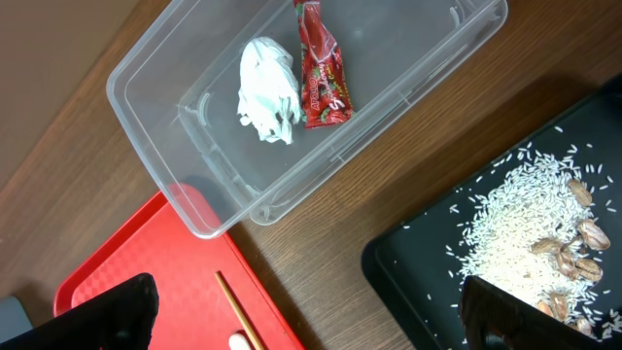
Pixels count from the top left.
What is the distance that the fingertips are from the white tissue near (268, 88)? Roughly is fine.
about 26 cm

Find the left/right offset of the black tray near (406, 262) relative to the tips of the gripper. Roughly is fine.
9 cm right

In this image, how far are the gripper's fingertips from the red wrapper near (327, 103)? Roughly is fine.
about 24 cm

Robot, how far forward along the approach axis is the black tray near (406, 262) from your fingertips? Roughly is fine.
about 17 cm

